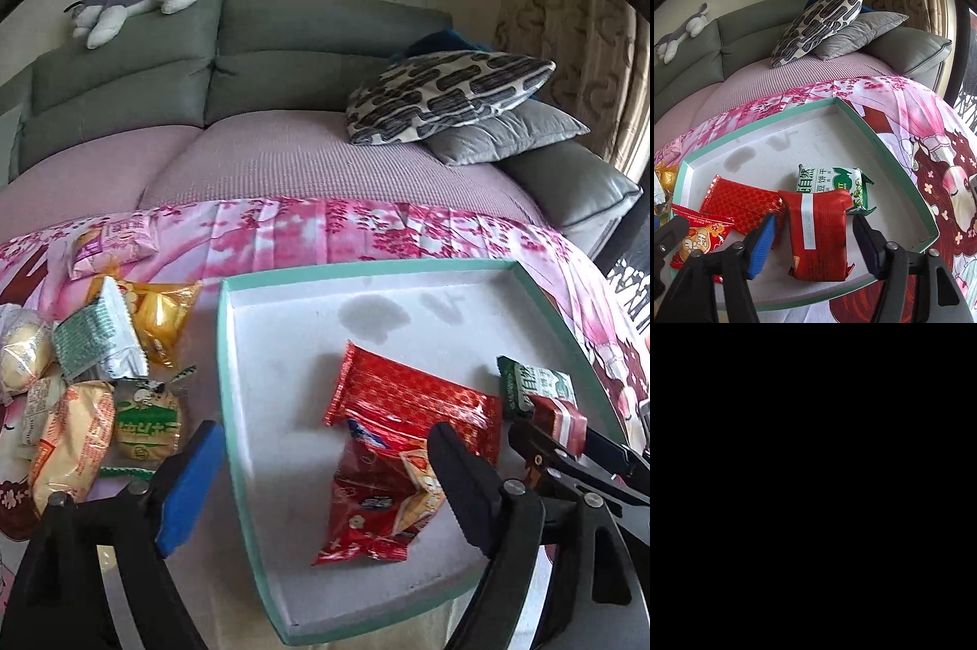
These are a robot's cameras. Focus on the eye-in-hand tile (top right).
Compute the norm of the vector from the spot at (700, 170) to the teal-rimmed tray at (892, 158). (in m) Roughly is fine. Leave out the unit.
0.29
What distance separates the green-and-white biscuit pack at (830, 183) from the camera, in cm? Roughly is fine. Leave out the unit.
13
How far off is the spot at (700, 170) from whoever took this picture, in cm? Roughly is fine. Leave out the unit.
21
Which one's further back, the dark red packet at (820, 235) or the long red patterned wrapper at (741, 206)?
long red patterned wrapper
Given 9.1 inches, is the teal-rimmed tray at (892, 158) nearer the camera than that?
Yes
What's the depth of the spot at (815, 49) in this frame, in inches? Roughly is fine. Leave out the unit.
17
